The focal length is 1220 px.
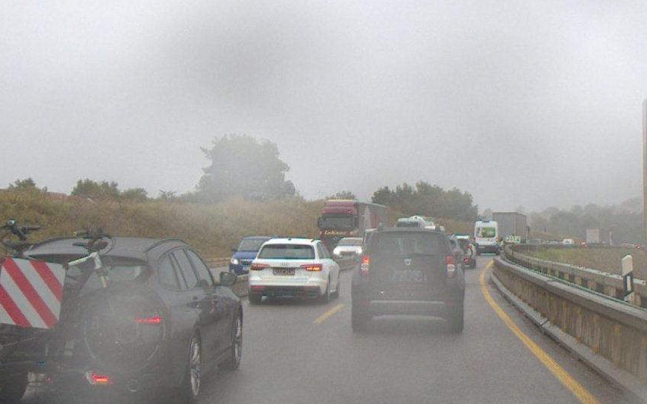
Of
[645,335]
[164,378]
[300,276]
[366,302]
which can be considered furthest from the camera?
[300,276]

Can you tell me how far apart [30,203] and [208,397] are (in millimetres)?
54169

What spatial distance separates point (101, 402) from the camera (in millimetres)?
9121

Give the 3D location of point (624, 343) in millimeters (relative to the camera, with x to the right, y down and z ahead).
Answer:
(3324, 1491, 13317)

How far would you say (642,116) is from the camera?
43.8 feet

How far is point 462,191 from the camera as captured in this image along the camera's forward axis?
13616mm

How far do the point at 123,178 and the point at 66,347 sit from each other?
1.27 meters

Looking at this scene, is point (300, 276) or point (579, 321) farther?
point (300, 276)

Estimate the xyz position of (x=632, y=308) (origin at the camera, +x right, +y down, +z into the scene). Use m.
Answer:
(3.44, 1.13, 13.37)

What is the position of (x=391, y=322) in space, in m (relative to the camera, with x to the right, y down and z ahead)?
(1.03, 1.76, 18.55)

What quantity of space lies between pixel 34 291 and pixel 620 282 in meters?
6.86

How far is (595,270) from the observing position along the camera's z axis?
44.0 ft

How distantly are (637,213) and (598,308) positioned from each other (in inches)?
42.9

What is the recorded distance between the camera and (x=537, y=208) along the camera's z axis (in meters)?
13.6

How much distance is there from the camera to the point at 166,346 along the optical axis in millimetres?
9292

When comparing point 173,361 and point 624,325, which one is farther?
point 624,325

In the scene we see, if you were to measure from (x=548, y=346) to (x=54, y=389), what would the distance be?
6.25m

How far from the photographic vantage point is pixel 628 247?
528 inches

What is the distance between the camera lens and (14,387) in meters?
9.12

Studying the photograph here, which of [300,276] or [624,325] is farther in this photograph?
[300,276]

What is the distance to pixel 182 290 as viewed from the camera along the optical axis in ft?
31.2

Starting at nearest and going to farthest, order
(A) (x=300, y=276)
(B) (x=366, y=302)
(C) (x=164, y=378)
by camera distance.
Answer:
(C) (x=164, y=378), (B) (x=366, y=302), (A) (x=300, y=276)

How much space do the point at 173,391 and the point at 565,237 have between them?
5.82 m
